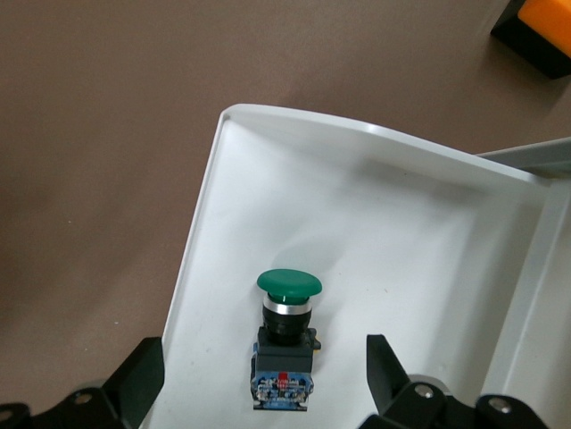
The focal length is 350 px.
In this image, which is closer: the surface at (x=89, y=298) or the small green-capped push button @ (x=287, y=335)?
The small green-capped push button @ (x=287, y=335)
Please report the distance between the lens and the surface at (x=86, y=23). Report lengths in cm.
27.8cm
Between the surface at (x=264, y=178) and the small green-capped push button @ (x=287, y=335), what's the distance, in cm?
9.6cm
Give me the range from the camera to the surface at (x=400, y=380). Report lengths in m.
0.113m
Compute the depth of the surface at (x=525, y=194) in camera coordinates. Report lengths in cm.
18.8cm
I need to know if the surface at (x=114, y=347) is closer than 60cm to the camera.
Yes
